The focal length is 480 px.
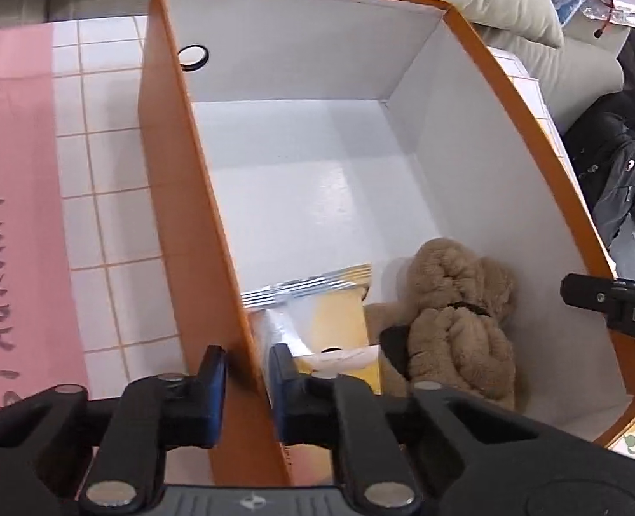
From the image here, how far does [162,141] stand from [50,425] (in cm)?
18.1

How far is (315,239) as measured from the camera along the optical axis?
30.9 centimetres

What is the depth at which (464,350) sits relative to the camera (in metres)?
0.248

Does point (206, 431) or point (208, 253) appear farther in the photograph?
point (208, 253)

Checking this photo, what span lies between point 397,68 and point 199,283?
26.0 cm

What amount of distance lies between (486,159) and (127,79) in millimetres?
263

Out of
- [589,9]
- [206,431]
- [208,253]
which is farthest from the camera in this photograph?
[589,9]

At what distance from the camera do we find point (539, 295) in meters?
0.283

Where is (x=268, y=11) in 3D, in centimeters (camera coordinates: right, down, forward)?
(-2.7, -15.3, 26.5)

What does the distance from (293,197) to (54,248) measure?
6.22 inches

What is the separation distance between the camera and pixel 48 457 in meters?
0.064

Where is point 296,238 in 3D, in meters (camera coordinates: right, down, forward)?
(-0.013, -0.012, 0.304)

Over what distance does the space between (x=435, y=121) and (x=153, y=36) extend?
0.219 metres

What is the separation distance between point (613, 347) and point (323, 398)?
21.8 centimetres

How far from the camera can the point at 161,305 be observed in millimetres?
254

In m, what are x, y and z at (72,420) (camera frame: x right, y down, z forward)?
(-0.045, 0.031, 0.077)

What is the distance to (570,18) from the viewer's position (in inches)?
24.77

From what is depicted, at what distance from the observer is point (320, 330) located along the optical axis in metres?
0.231

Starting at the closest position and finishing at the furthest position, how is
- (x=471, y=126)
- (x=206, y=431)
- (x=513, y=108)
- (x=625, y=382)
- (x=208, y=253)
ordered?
(x=206, y=431) < (x=208, y=253) < (x=625, y=382) < (x=513, y=108) < (x=471, y=126)

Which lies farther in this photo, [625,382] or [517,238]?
[517,238]

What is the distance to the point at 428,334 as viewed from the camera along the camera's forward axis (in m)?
0.254

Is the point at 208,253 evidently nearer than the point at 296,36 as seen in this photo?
Yes

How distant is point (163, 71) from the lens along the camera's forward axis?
0.207 meters
